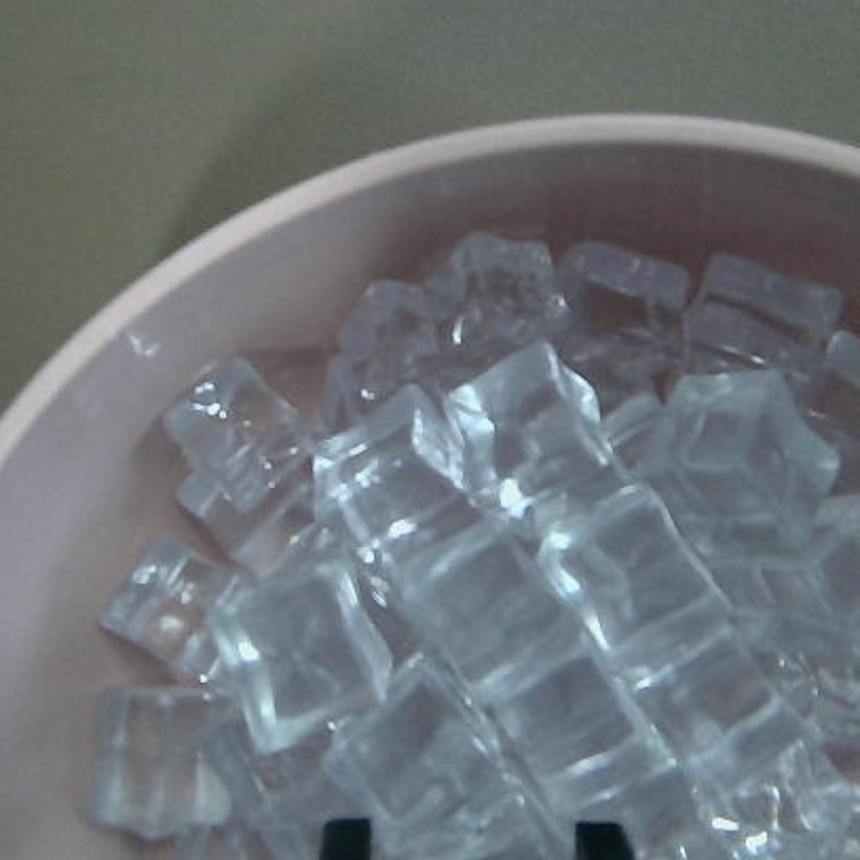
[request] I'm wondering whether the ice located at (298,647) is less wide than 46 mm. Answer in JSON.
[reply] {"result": true}
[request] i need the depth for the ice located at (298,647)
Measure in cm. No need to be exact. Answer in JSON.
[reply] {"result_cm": 16}
